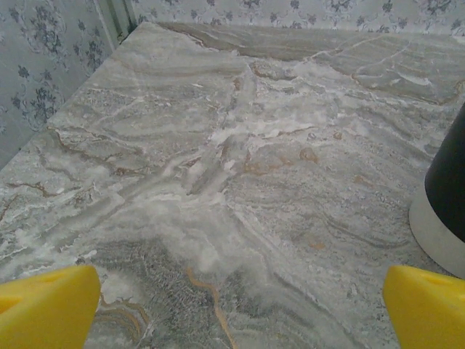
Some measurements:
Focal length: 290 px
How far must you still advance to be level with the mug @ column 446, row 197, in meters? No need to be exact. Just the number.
0.05
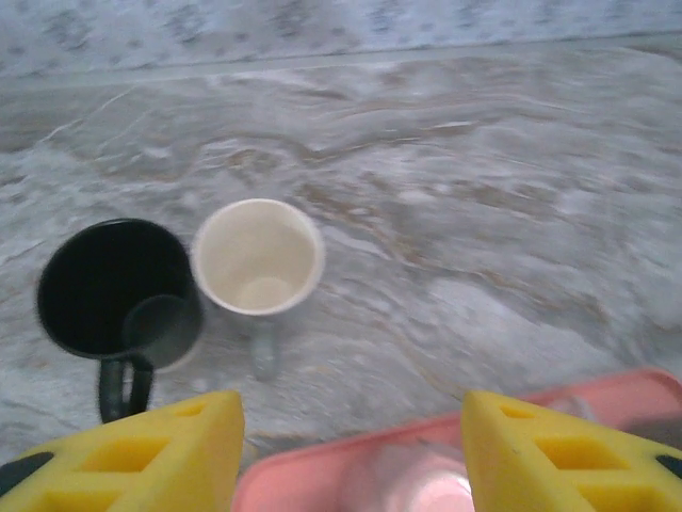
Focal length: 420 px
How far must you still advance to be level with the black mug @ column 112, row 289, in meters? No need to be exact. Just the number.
0.18
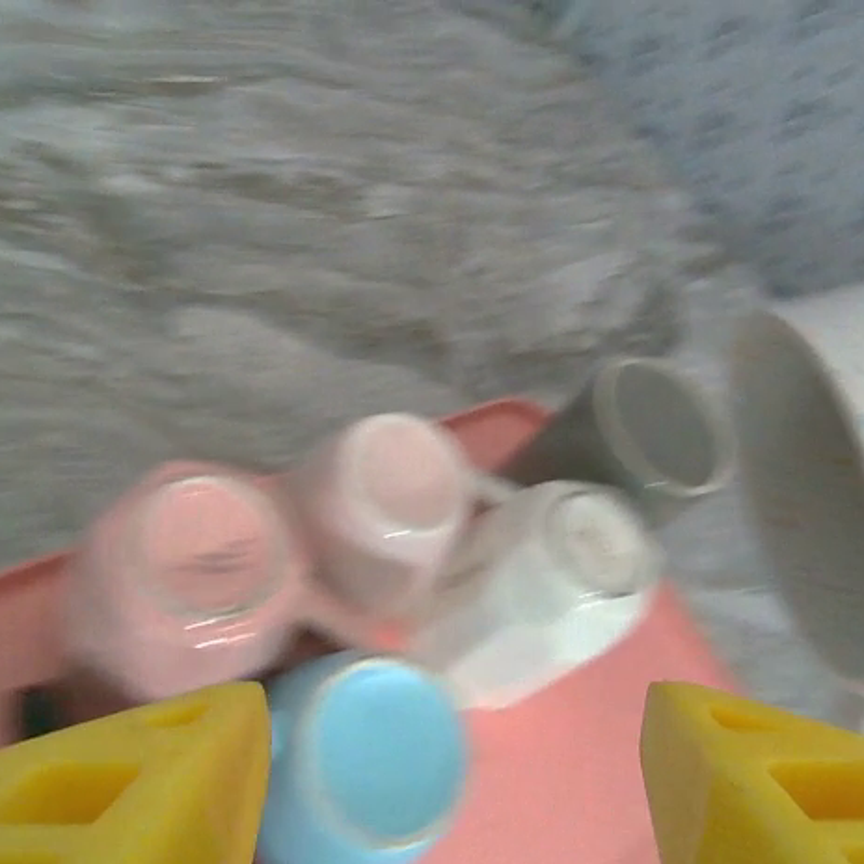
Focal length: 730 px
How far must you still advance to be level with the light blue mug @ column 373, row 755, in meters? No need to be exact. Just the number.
0.09
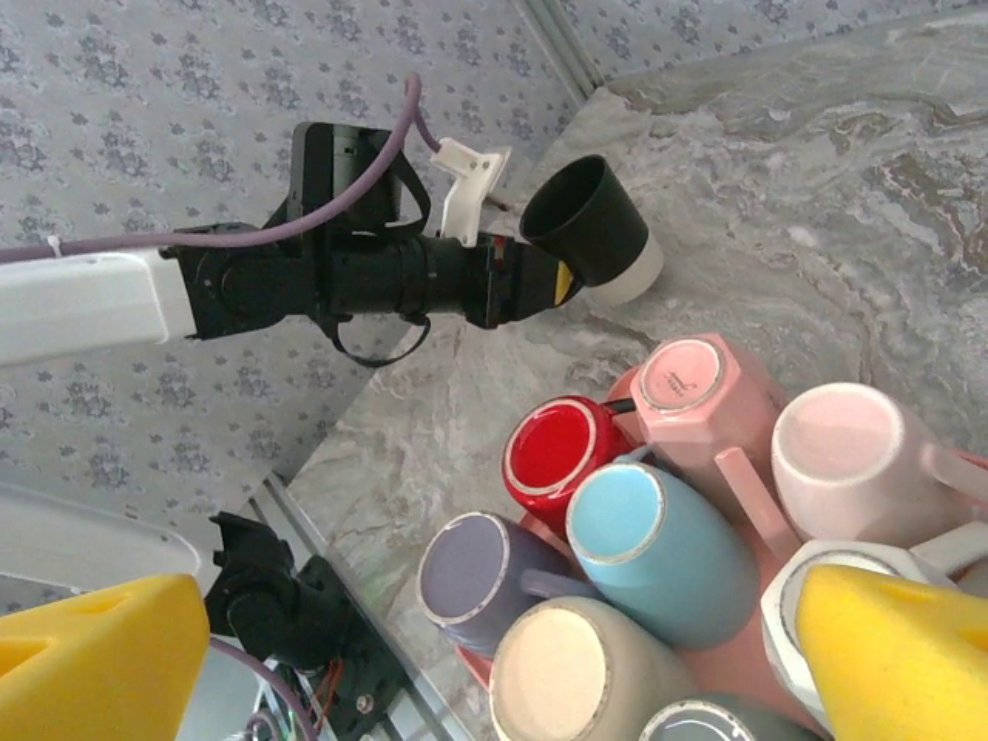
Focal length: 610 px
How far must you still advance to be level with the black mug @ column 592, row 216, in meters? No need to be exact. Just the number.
0.40
